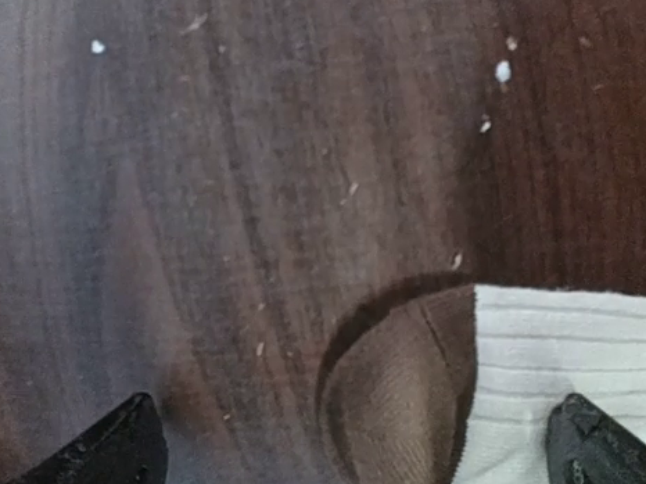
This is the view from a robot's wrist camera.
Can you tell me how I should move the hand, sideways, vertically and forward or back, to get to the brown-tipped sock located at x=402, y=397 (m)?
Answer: 0.010 metres to the right, 0.005 metres up and 0.005 metres forward to get there.
